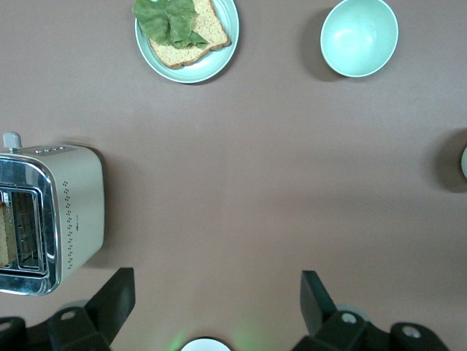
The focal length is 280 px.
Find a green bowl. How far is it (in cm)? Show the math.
Pixel: (360, 29)
Edges: (320, 38), (397, 38)
Size in the image = 397 - 320 = 77 px
Actual size ≈ 13.3 cm
Distance from the camera = focal length · actual size / size in the image = 280 · 13.3 / 77 = 48.4 cm
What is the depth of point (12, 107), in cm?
60.4
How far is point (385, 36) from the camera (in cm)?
51.1
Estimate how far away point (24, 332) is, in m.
0.101
